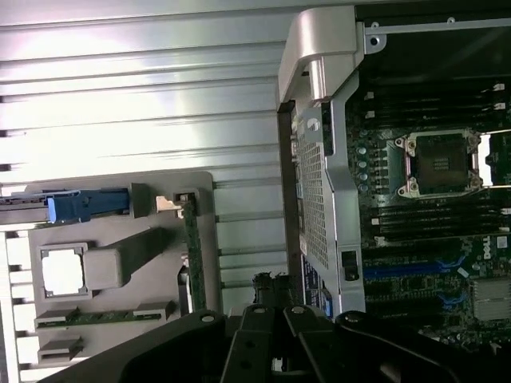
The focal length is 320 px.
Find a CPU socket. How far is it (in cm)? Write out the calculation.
Pixel: (441, 159)
Endpoints: (405, 166), (477, 161)
Span in the image = √((477 - 405)² + (166 - 161)²) = 72 px
True span ≈ 8.2 cm
Distance from the camera = focal length · true span / span in the image = 320 · 8.2 / 72 = 36.4 cm
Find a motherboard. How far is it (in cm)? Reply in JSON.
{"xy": [428, 145], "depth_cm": 35.2}
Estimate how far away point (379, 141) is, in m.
0.349
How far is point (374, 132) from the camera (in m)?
0.351
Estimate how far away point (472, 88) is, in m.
0.349
